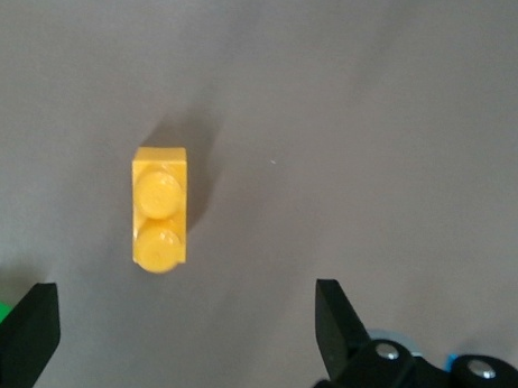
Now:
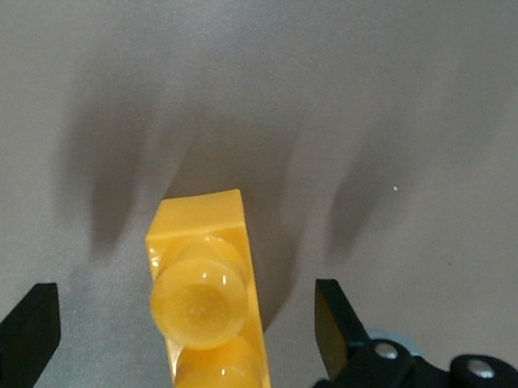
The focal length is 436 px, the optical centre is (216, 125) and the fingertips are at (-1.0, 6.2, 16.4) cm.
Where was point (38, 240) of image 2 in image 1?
[60, 161]
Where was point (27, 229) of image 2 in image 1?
[54, 153]
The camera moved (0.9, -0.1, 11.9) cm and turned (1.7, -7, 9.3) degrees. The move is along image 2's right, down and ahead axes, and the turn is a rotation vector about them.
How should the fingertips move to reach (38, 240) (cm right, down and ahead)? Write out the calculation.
In image 1: (60, 161)
Lens distortion: small
Without the rotation = (60, 161) rotated by (-1.7, 7, -9.3) degrees = (126, 192)
Disparity in x = 126 - 38 = 88 px
Pixels from centre = 126 - 216 = -90 px
Depth = (focal length * move right - pixels from centre * move ahead) / disparity = (436 * 0.9 - (-90) * 11.9) / 88 = (392.4 - (-1071)) / 88 = 1463.4 / 88 = 16.6 cm
Right of the camera = (x - centre x) * depth / focal length = (38 - 216) * 16.6 / 436 = -6.8 cm
Down from the camera = (y - centre y) * depth / focal length = (240 - 125) * 16.6 / 436 = 4.4 cm
From the fingertips = (right, down, depth) - fingertips = (-6.8, 4.4, 16.6) - (-1.0, 6.2, 16.4) = (-5.8, -1.8, 0.2) cm
Between the fingers? no
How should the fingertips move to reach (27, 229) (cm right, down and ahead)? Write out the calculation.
In image 1: (54, 153)
Lens distortion: small
Without the rotation = (54, 153) rotated by (-1.7, 7, -9.3) degrees = (119, 186)
Disparity in x = 119 - 27 = 92 px
Pixels from centre = 119 - 216 = -97 px
Depth = (focal length * move right - pixels from centre * move ahead) / disparity = (436 * 0.9 - (-97) * 11.9) / 92 = (392.4 - (-1154.3)) / 92 = 1546.7 / 92 = 16.8 cm
Right of the camera = (x - centre x) * depth / focal length = (27 - 216) * 16.8 / 436 = -7.3 cm
Down from the camera = (y - centre y) * depth / focal length = (229 - 125) * 16.8 / 436 = 4.0 cm
From the fingertips = (right, down, depth) - fingertips = (-7.3, 4.0, 16.8) - (-1.0, 6.2, 16.4) = (-6.3, -2.2, 0.4) cm
Between the fingers? no
